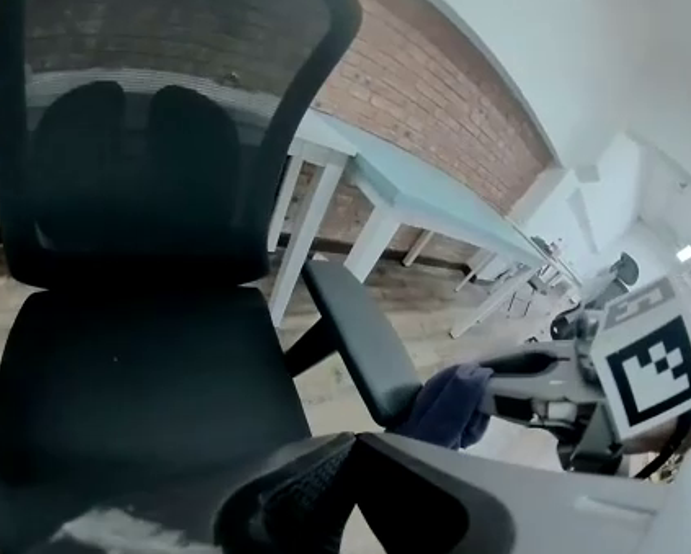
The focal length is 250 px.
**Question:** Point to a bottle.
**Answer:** not in view

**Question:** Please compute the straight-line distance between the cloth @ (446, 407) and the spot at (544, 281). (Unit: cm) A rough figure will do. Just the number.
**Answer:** 256

